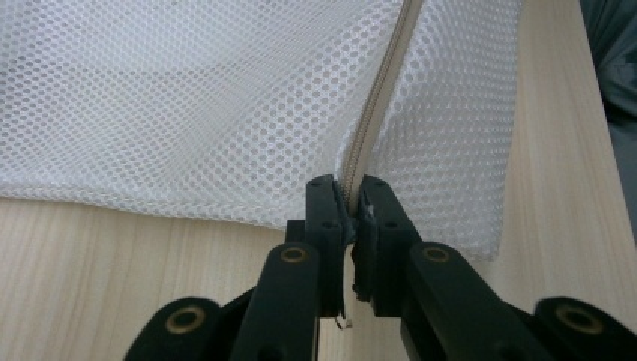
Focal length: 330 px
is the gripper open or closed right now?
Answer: nearly closed, with a small gap
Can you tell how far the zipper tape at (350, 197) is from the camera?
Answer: 99 millimeters
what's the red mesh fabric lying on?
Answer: the mesh is white, and it's on a wood-look surface
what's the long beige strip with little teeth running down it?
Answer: it's a zipper.
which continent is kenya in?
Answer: kenya is in africa.
